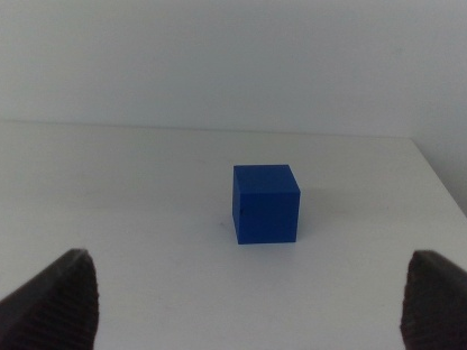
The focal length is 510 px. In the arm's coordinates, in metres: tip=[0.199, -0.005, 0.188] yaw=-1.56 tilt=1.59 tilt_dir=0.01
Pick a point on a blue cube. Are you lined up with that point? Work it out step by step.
Blue cube: pixel (265, 193)
Going straight down, the gripper lands: below the image
Gap right in the image ≈ 0.026 m
Gap up in the image ≈ 0.274 m
Image right, in the arm's axes = (cos(yaw), sin(yaw)) = (cos(-1.56), sin(-1.56)) = (0.011, -1.000)
Image up, in the arm's axes = (-sin(yaw), cos(yaw)) = (1.000, 0.011)
Move = gap right * image right + gap up * image up = 0.026 * (0.011, -1.000) + 0.274 * (1.000, 0.011) = (0.274, -0.023) m
Target = tip + move = (0.199, -0.005) + (0.274, -0.023) = (0.473, -0.028) m
Distance to move = sqrt(0.274^2 + (-0.023)^2) = 0.275 m
Lined up (within 0.02 m)? 0.275 >= 0.02, so no
